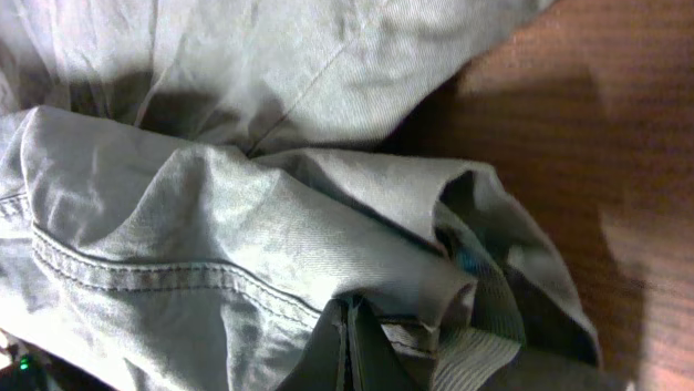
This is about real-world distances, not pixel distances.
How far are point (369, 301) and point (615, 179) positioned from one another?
0.244 ft

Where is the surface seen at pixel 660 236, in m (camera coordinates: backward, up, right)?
(-0.094, -0.011, 0.082)

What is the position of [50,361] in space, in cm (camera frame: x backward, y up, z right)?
(-38.1, -17.9, -32.0)

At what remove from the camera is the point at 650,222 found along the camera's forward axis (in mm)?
94

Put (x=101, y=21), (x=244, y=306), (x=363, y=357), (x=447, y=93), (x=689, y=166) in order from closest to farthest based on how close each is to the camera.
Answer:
(x=363, y=357)
(x=689, y=166)
(x=447, y=93)
(x=244, y=306)
(x=101, y=21)

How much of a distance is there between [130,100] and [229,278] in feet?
0.425

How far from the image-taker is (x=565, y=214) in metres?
0.105

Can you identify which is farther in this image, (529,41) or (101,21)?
(101,21)

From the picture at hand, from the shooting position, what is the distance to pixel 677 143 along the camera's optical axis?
0.088m

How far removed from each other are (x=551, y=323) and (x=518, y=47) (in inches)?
3.16

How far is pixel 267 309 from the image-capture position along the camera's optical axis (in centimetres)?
13.0

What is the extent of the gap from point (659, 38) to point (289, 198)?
0.341 ft

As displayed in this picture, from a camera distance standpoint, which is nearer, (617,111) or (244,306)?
(617,111)

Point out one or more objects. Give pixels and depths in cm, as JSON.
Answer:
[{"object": "leg hem", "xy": [159, 278], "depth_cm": 14.4}]

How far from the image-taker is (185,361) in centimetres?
14.7

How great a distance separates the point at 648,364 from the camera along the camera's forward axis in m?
0.101

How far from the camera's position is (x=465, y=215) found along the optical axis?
10.6 centimetres

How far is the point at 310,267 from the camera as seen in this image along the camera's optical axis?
10.6 centimetres
